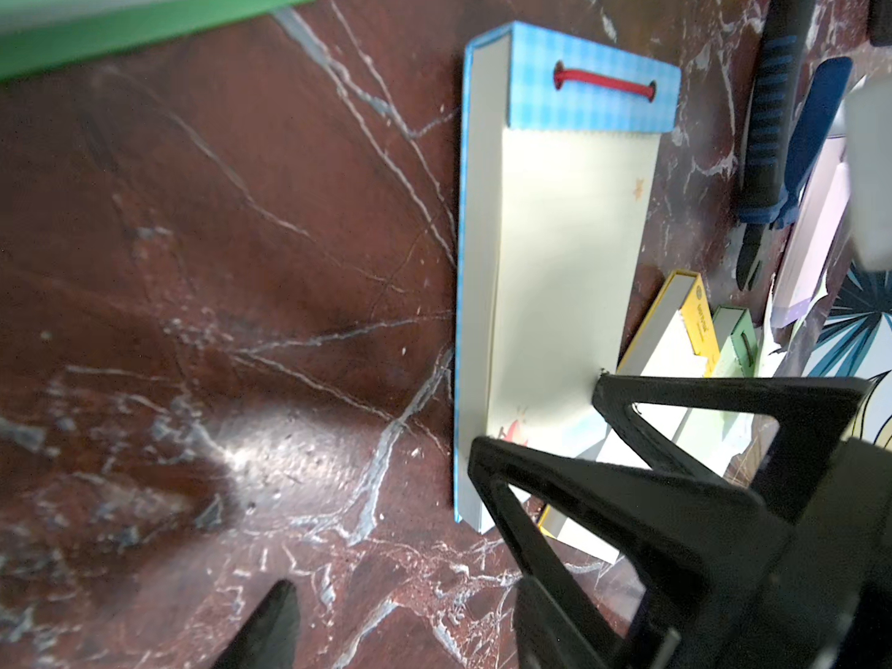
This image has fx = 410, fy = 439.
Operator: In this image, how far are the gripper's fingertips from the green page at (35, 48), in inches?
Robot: The separation between the fingertips and the green page at (35, 48) measures 4.5 inches.
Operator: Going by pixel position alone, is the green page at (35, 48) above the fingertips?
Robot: Yes.
